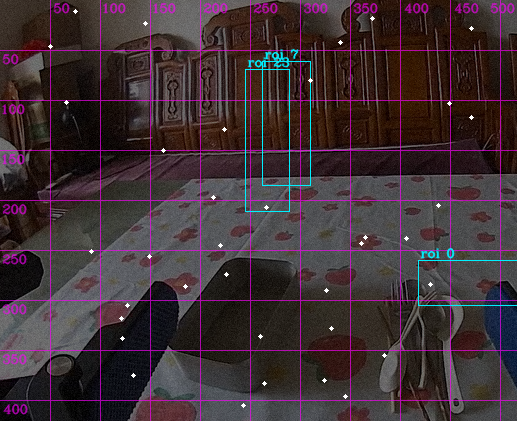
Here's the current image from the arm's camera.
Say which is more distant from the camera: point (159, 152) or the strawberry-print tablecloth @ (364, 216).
point (159, 152)

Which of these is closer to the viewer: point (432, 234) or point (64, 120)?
point (432, 234)

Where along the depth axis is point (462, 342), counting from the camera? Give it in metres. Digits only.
0.40

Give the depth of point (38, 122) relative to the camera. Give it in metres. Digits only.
1.91

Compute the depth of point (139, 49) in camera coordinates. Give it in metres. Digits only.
1.90

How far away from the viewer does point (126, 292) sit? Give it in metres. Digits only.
0.65

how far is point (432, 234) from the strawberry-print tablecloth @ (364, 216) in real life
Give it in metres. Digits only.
0.15

